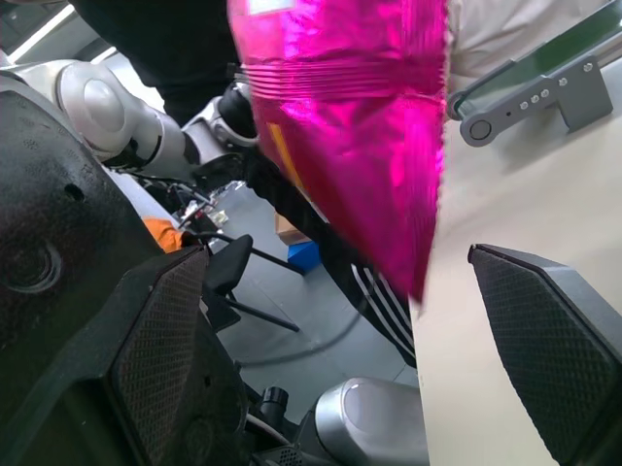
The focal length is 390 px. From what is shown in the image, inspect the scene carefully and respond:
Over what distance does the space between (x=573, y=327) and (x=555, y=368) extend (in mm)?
10

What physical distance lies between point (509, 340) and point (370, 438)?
13.59 inches

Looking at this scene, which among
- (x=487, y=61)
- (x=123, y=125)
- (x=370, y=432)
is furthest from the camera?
(x=487, y=61)

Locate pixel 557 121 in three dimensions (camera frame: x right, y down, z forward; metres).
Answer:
(0.287, -0.124, 0.437)

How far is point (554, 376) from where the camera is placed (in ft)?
0.229

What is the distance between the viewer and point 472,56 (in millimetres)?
614

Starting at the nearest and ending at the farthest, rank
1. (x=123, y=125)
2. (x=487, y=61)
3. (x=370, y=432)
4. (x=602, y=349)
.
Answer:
(x=602, y=349) → (x=123, y=125) → (x=370, y=432) → (x=487, y=61)

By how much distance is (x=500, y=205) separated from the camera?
0.394 meters

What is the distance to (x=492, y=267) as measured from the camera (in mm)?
93

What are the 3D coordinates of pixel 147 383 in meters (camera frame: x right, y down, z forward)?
(-0.027, 0.026, 0.065)

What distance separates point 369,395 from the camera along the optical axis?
1.342 feet

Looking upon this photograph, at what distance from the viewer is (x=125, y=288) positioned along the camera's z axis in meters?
0.074

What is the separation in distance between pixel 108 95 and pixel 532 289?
31.4cm

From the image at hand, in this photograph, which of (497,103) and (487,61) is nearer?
(497,103)

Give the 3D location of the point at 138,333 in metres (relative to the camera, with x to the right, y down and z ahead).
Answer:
(-0.028, 0.017, 0.063)

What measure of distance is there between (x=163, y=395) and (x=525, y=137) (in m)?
0.499

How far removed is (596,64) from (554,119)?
77 millimetres

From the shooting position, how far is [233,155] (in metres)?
0.418

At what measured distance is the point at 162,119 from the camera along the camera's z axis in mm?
356

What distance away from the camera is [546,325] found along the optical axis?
0.072m

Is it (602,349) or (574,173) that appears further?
(574,173)

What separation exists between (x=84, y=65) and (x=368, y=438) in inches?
16.27

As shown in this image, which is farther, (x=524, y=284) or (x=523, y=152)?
(x=523, y=152)
